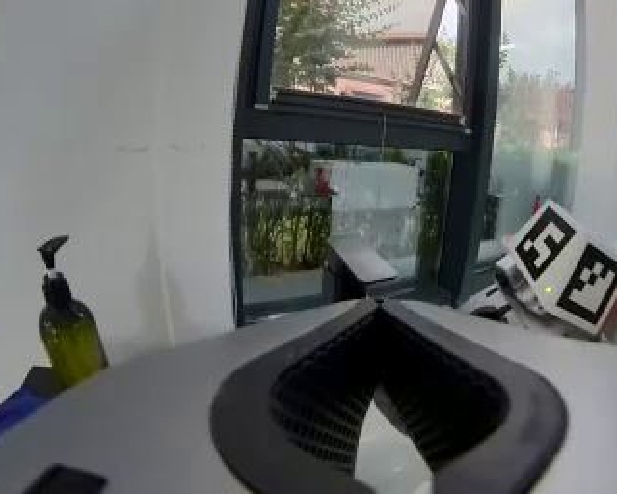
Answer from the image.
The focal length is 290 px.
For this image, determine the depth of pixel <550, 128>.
44.7 inches
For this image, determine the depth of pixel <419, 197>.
40.7 inches
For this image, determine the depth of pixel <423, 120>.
28.9 inches
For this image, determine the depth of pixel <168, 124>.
13.9 inches
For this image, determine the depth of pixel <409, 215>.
41.2 inches
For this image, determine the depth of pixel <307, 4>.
23.7 inches
